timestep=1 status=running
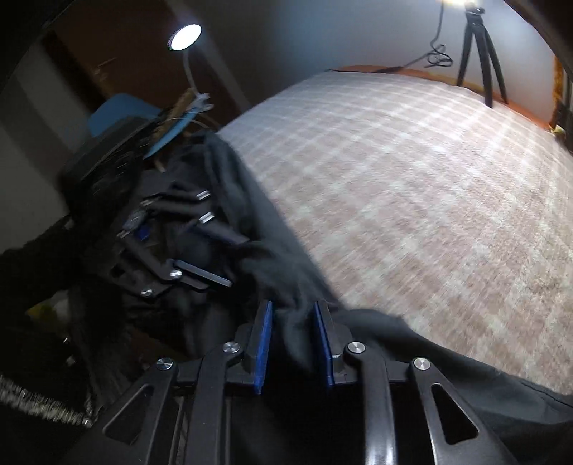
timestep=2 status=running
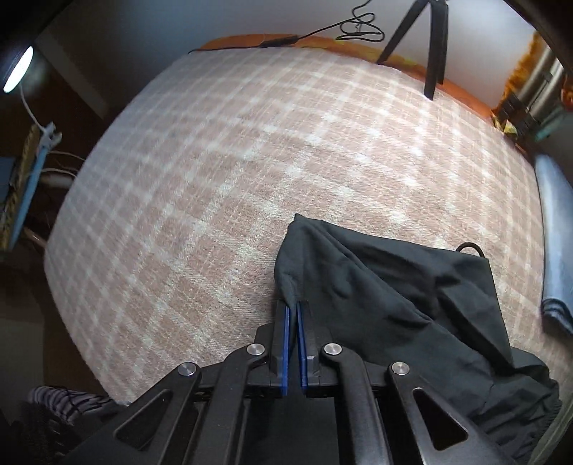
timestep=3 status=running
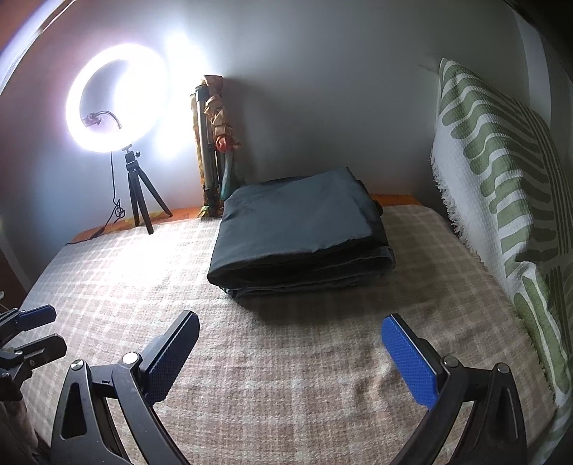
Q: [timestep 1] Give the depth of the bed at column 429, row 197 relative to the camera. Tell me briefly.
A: About 151 millimeters from the camera.
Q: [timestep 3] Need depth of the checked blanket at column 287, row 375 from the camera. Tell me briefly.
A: Estimated at 195 millimeters.
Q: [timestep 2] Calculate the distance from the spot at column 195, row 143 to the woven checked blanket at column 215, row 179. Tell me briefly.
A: Best guess: 64 millimeters.
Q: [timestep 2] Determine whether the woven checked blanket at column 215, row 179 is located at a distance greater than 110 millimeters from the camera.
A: yes
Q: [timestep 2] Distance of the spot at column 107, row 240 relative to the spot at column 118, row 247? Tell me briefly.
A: About 27 millimeters.
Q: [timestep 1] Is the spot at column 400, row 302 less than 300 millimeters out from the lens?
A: yes
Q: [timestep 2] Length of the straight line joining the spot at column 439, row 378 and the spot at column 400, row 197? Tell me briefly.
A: My estimate is 158 millimeters.
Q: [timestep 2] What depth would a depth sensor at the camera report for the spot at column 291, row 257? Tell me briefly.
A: Somewhere near 154 millimeters.
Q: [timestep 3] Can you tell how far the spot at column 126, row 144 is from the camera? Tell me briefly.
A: Maybe 375 millimeters.
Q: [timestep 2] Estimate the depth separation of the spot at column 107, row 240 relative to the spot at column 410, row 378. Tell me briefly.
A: by 147 millimeters
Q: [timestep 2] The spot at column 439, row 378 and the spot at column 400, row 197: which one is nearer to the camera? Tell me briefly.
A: It looks like the spot at column 439, row 378 is nearer.
